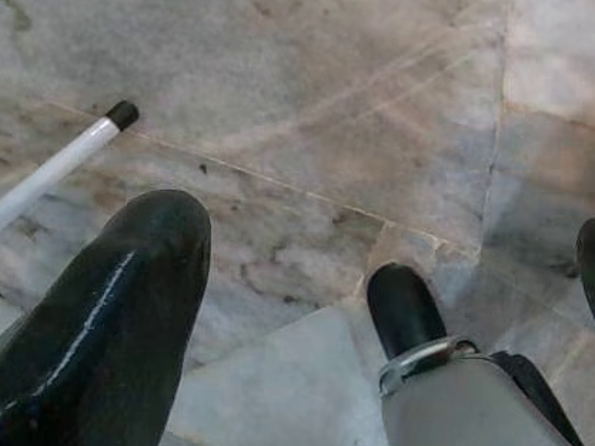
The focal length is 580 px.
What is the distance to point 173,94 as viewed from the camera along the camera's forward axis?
684 mm

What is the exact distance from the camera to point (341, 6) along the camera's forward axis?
64.2 cm

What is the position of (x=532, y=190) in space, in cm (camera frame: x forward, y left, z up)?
(60.9, -25.8, 3.6)

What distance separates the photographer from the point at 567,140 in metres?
0.600

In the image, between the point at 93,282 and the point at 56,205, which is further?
the point at 56,205

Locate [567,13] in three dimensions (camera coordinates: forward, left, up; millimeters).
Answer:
(593, -296, 231)

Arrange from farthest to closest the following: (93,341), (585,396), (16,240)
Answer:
(16,240) → (585,396) → (93,341)

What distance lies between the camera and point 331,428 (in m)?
0.661

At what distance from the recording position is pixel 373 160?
642mm

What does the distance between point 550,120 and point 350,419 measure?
400mm

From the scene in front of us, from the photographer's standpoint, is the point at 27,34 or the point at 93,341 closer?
the point at 93,341

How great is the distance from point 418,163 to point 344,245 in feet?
0.409

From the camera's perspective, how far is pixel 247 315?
676mm

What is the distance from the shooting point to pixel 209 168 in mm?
679

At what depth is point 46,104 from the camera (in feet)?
2.347

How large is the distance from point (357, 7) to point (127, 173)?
12.93 inches

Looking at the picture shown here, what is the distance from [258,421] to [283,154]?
1.001ft

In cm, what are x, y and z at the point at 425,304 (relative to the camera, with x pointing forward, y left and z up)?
(61.4, -13.8, -8.7)

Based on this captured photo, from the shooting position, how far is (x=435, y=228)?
0.631m

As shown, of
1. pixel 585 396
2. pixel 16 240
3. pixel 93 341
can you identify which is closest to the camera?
pixel 93 341

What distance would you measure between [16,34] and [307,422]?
576mm

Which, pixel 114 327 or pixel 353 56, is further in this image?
pixel 353 56
